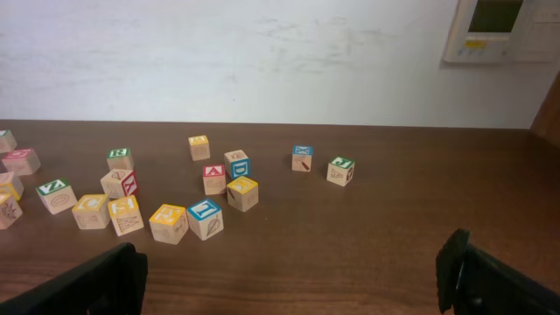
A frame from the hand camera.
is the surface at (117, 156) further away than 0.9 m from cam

Nope

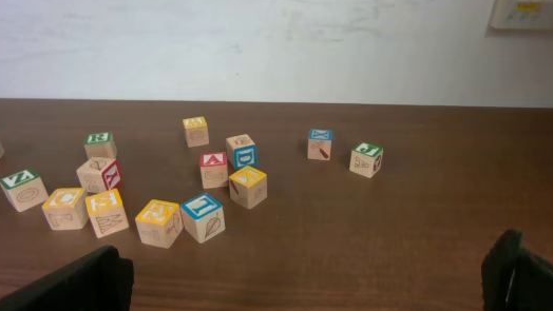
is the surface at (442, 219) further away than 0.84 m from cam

Nope

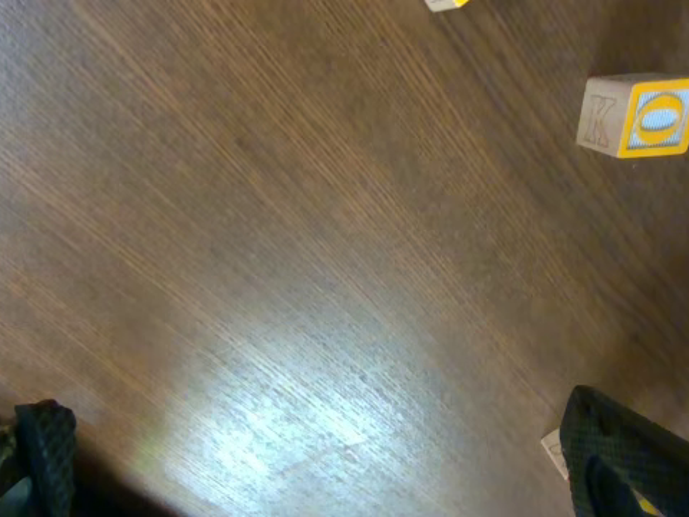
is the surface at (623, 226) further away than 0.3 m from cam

Nope

